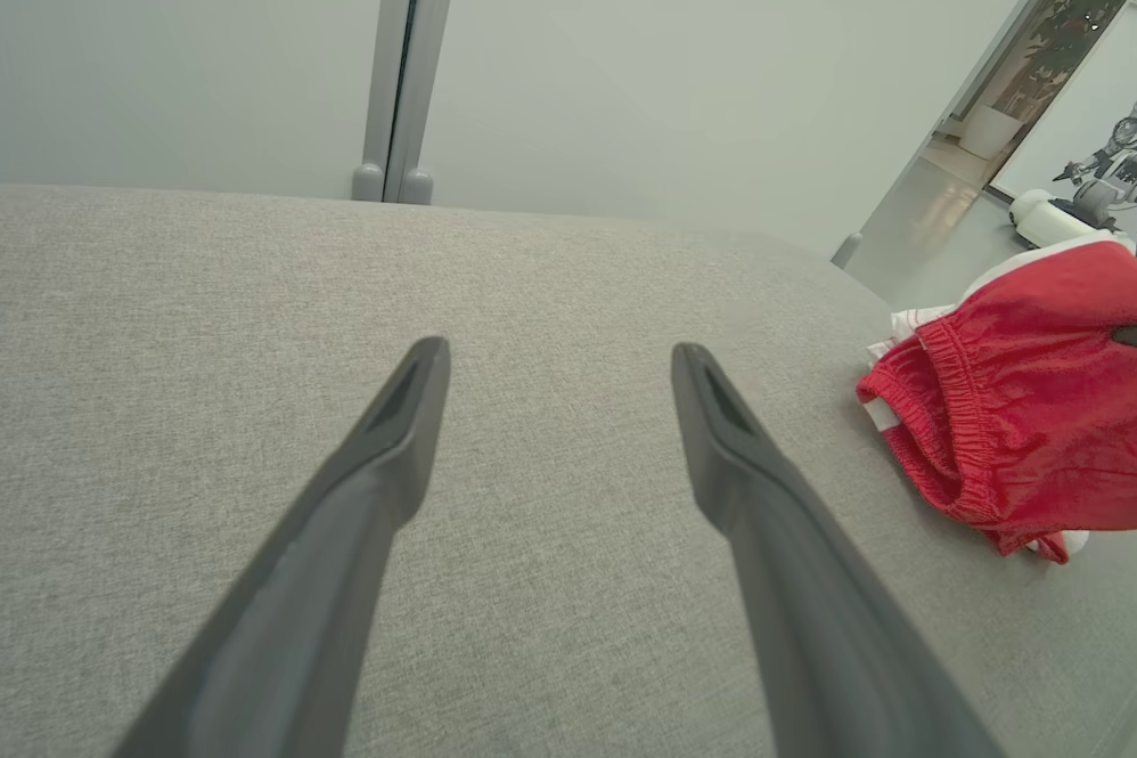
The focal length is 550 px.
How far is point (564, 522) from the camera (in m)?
0.239
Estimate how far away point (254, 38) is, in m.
0.594
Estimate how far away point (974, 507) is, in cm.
30.8
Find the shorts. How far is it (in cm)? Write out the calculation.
Location: (1046, 417)
Endpoints: (979, 278), (1136, 529)
Span in pixels = √((1136 − 979)² + (529 − 278)²) = 296 px
True span ≈ 15.4 cm
Depth = focal length × true span / span in pixels = 550 × 15.4 / 296 = 28.6 cm
